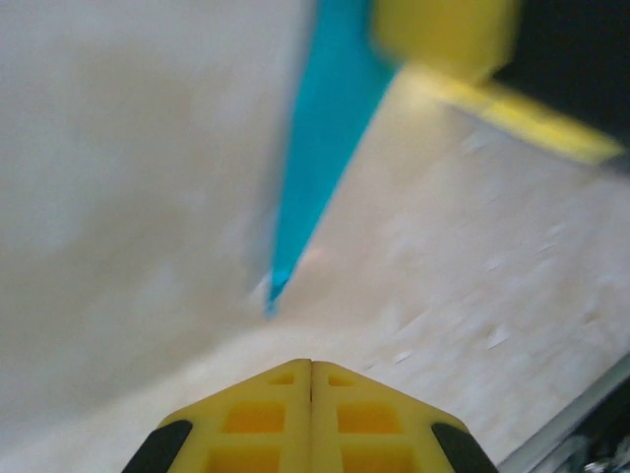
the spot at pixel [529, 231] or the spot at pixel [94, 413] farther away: spot at pixel [529, 231]
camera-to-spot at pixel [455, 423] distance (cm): 6.4
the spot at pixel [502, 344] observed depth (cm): 18.5
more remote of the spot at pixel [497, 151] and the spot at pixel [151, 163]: spot at pixel [497, 151]
